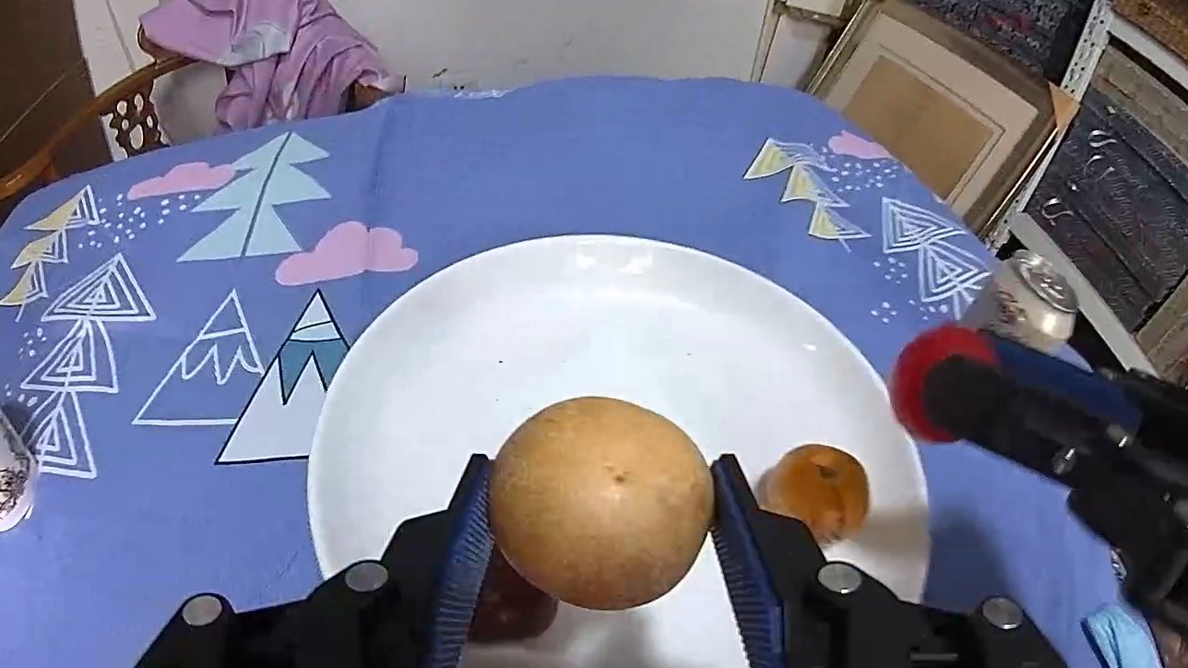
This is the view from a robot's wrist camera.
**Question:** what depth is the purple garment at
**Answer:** approximately 73.6cm

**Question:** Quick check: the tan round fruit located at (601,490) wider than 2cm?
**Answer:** yep

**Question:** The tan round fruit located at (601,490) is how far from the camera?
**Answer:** approximately 10.1cm

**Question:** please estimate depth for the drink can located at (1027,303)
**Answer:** approximately 25.5cm

